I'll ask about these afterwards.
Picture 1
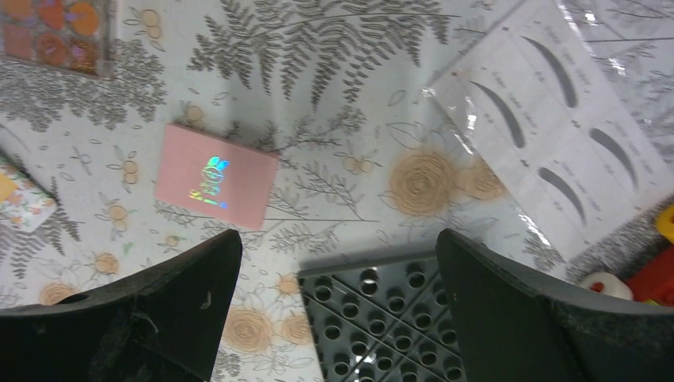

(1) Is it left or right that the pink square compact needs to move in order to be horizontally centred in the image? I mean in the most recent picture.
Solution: Right.
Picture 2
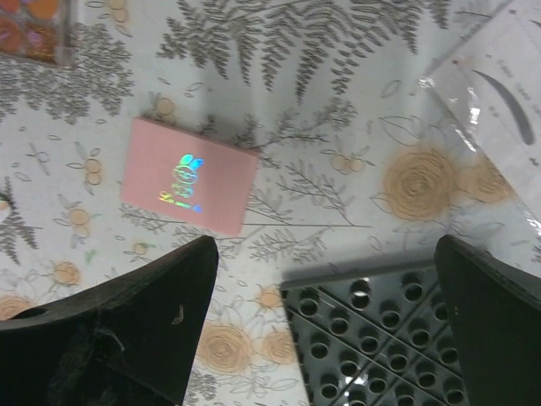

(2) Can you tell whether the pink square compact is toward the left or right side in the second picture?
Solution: Left.
